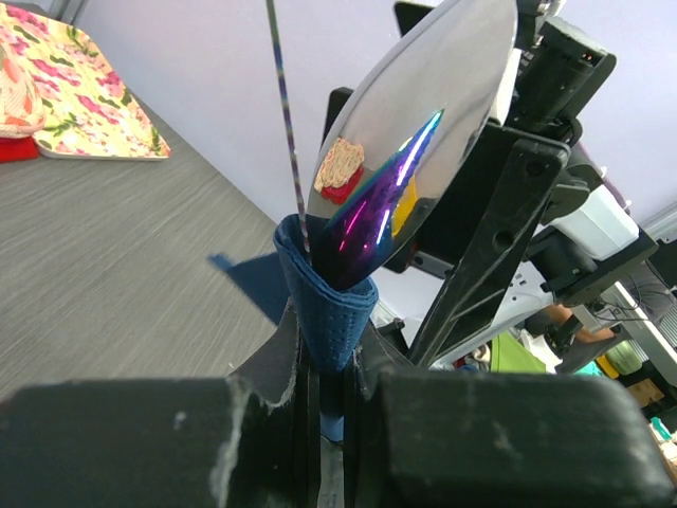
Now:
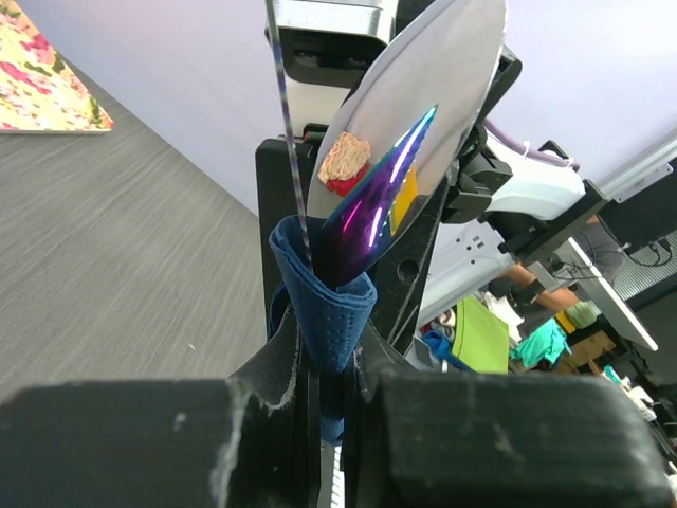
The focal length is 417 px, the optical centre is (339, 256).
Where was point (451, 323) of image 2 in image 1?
[485, 358]
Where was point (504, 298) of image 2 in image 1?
[541, 337]
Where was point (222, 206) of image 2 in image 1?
[265, 232]
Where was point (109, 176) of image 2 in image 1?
[164, 199]
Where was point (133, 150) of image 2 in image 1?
[186, 176]
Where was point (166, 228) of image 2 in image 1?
[212, 250]
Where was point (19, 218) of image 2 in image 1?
[85, 235]
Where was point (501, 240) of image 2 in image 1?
[543, 280]
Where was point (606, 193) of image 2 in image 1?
[652, 233]
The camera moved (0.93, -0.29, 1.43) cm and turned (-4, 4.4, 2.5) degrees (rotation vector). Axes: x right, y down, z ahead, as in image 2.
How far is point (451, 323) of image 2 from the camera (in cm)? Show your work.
Match in image 1: (485, 358)
Lens distortion: small
Corrected for the turn = (485, 358) rotated by (4, -4.4, -2.5) degrees = (452, 320)
Parallax in y = 320 - 323 = -3 px, too small to triangulate
Depth by eye ≈ 102.1 cm
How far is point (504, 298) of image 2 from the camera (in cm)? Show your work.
Match in image 1: (541, 337)
Lens distortion: small
Corrected for the turn = (541, 337) rotated by (4, -4.4, -2.5) degrees = (504, 297)
Parallax in y = 297 - 298 = -1 px, too small to triangulate
Depth by eye ≈ 150.1 cm
